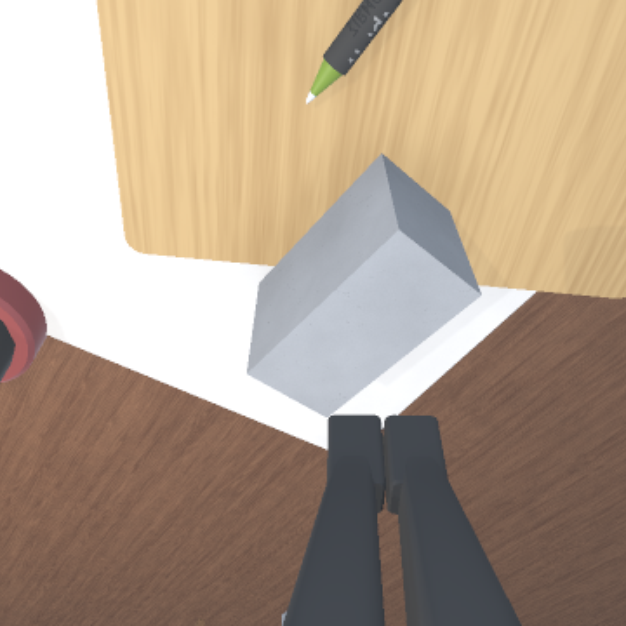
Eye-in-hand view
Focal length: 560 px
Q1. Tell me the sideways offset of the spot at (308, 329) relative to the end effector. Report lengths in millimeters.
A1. Left 22 mm

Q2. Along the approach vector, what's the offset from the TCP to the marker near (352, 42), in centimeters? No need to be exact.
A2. Approx. 20 cm

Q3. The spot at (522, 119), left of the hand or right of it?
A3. Right

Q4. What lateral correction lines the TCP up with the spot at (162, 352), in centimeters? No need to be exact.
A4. Left 13 cm

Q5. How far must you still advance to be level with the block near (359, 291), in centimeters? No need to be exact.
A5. Approx. 13 cm

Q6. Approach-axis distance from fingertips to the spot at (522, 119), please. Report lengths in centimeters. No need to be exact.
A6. Approx. 21 cm

